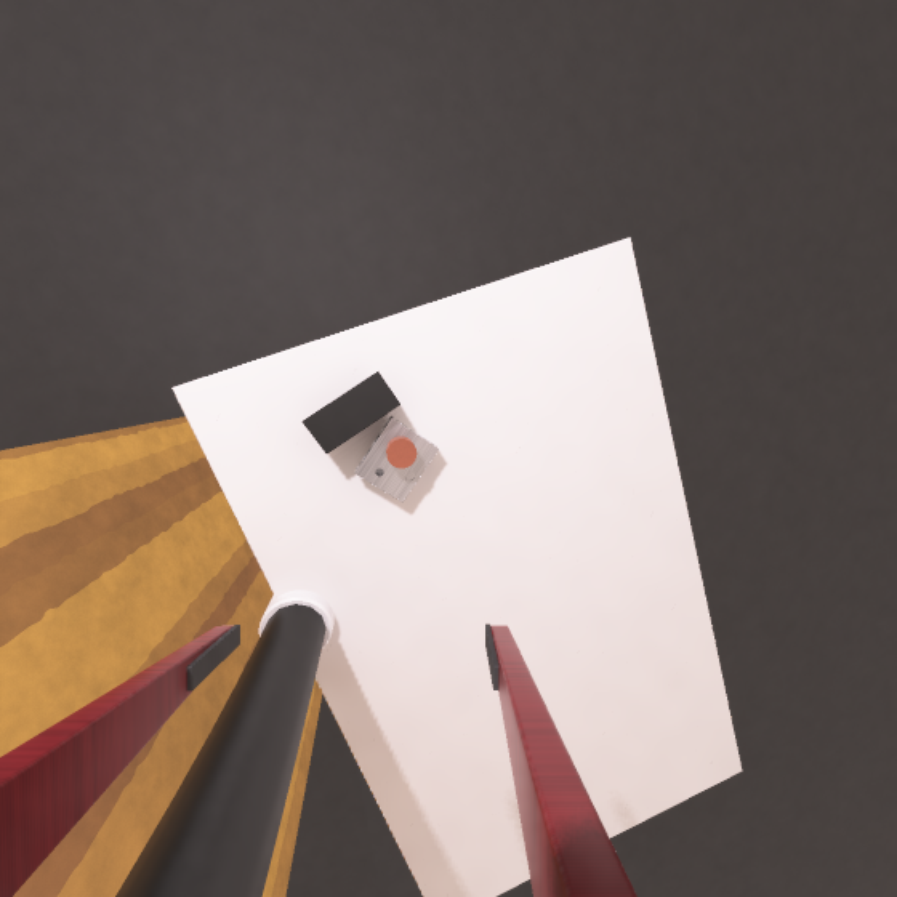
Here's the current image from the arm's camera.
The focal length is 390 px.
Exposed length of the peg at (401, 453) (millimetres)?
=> approximately 24 mm
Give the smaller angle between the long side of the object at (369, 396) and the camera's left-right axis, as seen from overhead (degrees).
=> approximately 33°
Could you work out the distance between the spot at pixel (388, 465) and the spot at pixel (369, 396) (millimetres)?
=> approximately 89 mm
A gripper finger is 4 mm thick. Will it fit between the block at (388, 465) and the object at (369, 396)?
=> yes
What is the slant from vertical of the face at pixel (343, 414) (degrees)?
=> approximately 90°
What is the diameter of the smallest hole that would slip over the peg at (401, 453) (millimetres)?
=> approximately 35 mm
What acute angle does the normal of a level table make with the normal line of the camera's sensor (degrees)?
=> approximately 14°
